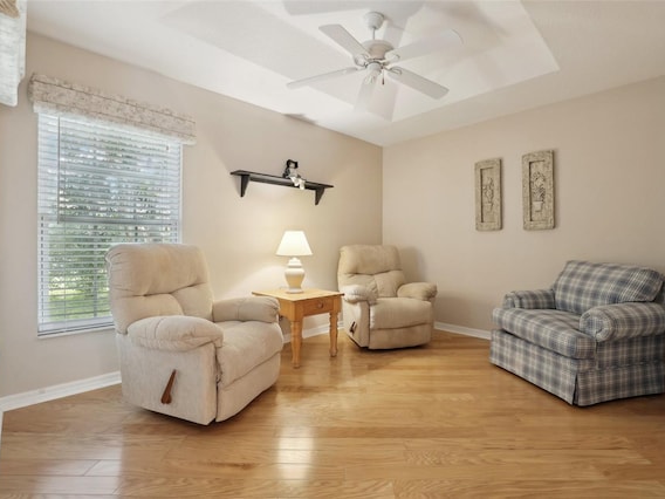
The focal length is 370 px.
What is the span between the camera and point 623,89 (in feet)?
10.0

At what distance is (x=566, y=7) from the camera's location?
6.81 feet

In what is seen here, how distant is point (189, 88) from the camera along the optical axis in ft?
10.4

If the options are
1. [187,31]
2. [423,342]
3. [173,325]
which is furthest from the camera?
[423,342]

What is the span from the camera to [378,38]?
256 cm

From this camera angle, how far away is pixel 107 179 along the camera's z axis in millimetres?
2778

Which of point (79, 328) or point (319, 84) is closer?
point (79, 328)

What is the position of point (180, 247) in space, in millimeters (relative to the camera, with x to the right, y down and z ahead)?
(-1093, -13, 2747)

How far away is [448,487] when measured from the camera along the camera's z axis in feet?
5.20

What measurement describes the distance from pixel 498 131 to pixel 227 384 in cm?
352

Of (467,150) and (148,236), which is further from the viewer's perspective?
(467,150)

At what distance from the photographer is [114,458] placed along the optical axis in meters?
1.84

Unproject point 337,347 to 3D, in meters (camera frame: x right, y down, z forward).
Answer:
(0.06, 0.97, 3.70)

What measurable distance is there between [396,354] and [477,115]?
2550mm

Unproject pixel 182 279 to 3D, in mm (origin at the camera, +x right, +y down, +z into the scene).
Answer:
(-1052, 209, 2666)

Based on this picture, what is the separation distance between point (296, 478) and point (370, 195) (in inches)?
144

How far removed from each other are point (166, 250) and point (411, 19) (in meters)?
2.21

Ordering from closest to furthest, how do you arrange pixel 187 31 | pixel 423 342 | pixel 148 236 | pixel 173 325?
pixel 173 325
pixel 187 31
pixel 148 236
pixel 423 342

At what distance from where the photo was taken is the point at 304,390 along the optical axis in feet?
8.64

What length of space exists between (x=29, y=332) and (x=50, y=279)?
348 millimetres

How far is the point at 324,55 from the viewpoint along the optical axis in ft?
9.22

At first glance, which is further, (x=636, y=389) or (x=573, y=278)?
(x=573, y=278)

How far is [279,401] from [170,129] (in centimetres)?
223
